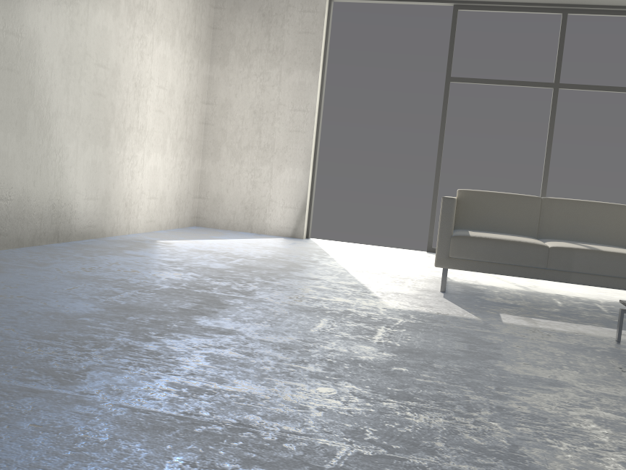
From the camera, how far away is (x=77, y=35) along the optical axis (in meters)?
4.43

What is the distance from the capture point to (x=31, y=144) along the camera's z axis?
4.10 m

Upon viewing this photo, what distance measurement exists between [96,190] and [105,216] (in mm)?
253

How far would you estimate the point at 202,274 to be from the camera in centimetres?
377

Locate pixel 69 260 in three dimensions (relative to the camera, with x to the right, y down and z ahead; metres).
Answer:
(-1.45, 0.15, 3.82)

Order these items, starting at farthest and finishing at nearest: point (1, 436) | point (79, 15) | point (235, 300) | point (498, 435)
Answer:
point (79, 15)
point (235, 300)
point (498, 435)
point (1, 436)

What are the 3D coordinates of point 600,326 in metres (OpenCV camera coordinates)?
(1.51, 0.48, 3.39)

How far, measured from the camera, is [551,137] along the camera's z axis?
20.3 feet

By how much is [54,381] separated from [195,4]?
5201 mm

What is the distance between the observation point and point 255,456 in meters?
1.42

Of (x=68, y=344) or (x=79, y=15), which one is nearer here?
(x=68, y=344)

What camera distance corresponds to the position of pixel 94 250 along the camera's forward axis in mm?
4343

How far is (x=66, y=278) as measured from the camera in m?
3.25

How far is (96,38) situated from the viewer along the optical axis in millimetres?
4661

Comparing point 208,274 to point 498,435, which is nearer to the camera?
point 498,435

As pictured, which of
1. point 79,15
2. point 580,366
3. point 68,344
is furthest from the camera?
point 79,15

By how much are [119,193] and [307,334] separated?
3.18 meters

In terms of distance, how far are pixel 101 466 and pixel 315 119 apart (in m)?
5.49

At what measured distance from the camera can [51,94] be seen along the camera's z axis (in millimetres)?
4236

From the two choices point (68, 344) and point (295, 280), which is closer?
point (68, 344)

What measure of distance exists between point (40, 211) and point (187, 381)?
286 centimetres

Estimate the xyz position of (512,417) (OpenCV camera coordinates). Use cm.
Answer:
(57, 52, 184)

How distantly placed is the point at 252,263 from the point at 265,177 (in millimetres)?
2378
